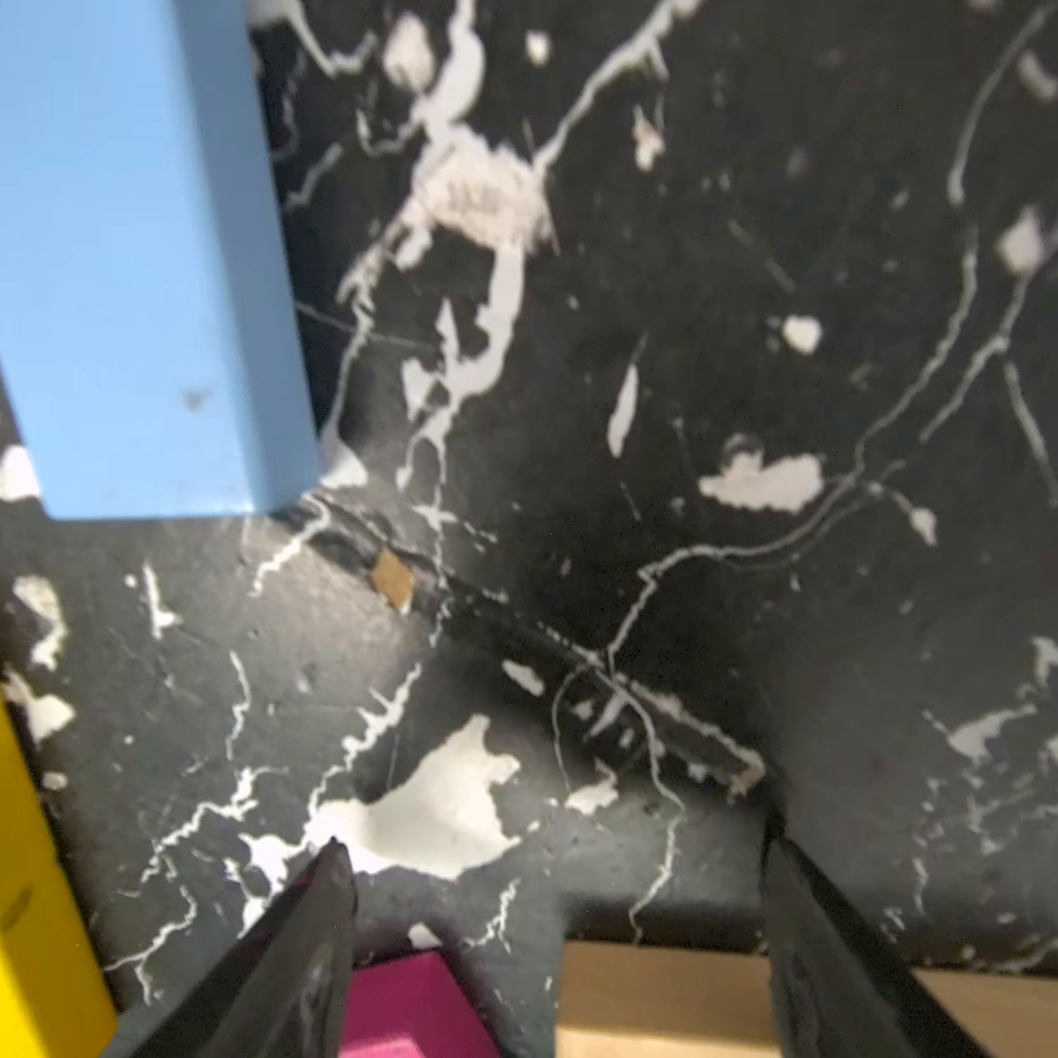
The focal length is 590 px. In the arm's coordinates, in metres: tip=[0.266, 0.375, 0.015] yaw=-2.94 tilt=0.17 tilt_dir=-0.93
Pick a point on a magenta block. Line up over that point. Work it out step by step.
Magenta block: pixel (406, 1004)
Spot straight below the gripper: (567, 855)
Offset right in the image ≈ -0.027 m
Offset up in the image ≈ -0.025 m
Image right, in the arm's axes = (cos(yaw), sin(yaw)) = (cos(-2.94), sin(-2.94)) = (-0.980, -0.200)
Image up, in the arm's axes = (-sin(yaw), cos(yaw)) = (0.200, -0.980)
Move = offset right × image right + offset up × image up = -0.027 × (-0.980, -0.200) + (-0.025) × (0.200, -0.980) = (0.021, 0.030) m
New position = tip + move = (0.266, 0.375) + (0.021, 0.030) = (0.287, 0.405) m
Length of the move = √(0.021² + 0.030²) = 0.037 m
Lined up already (within 0.02 m)? 0.037 ≥ 0.02, so no
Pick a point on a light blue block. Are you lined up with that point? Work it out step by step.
Light blue block: pixel (89, 108)
Spot straight below the gripper: (567, 855)
Offset right in the image ≈ -0.045 m
Offset up in the image ≈ 0.095 m
Image right, in the arm's axes = (cos(yaw), sin(yaw)) = (cos(-2.94), sin(-2.94)) = (-0.980, -0.200)
Image up, in the arm's axes = (-sin(yaw), cos(yaw)) = (0.200, -0.980)
Move = offset right × image right + offset up × image up = -0.045 × (-0.980, -0.200) + 0.095 × (0.200, -0.980) = (0.063, -0.084) m
New position = tip + move = (0.266, 0.375) + (0.063, -0.084) = (0.329, 0.291) m
Length of the move = √(0.063² + (-0.084)²) = 0.105 m
Lined up (within 0.02 m)? 0.105 ≥ 0.02, so no
